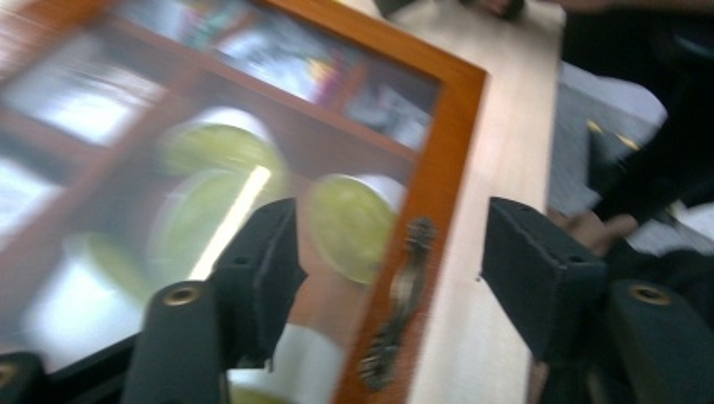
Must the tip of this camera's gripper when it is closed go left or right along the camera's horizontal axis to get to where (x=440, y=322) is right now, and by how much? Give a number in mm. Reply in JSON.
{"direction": "right", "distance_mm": 33}

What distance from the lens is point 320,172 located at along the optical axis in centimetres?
16.7

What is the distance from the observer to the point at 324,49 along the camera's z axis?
7.99 inches

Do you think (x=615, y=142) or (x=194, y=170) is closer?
(x=194, y=170)

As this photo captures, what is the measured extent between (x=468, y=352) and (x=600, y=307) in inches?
5.09

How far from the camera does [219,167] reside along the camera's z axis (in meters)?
0.157

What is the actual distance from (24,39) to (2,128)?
0.044m

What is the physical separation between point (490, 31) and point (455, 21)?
3.5 cm

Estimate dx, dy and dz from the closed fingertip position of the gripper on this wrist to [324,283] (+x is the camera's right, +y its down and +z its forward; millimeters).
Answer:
(-22, 24, 27)

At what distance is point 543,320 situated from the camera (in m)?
0.075

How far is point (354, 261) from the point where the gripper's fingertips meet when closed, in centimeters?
4.2

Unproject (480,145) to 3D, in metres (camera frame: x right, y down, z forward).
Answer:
(0.088, -0.040, 0.259)

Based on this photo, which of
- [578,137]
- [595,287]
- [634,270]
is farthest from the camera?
[578,137]

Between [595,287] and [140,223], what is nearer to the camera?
[595,287]

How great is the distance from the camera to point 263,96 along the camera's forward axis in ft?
0.587

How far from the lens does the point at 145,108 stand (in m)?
0.161

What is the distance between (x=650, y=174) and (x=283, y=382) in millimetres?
422

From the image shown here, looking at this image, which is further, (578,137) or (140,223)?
(578,137)

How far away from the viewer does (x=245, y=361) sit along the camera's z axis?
0.232 ft

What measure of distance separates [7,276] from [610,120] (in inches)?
69.28

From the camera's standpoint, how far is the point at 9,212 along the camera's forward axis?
130mm

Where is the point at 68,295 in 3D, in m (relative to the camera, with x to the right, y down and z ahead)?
(-0.097, 0.031, 0.122)

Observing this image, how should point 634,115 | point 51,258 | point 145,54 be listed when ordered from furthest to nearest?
1. point 634,115
2. point 145,54
3. point 51,258

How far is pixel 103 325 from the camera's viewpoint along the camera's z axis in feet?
0.389

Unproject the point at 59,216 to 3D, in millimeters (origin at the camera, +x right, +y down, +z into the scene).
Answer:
(-109, 5, 133)

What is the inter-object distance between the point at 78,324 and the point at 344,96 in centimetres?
14.6

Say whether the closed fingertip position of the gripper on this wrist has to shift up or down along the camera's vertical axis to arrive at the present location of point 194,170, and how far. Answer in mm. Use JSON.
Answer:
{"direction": "up", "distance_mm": 21}
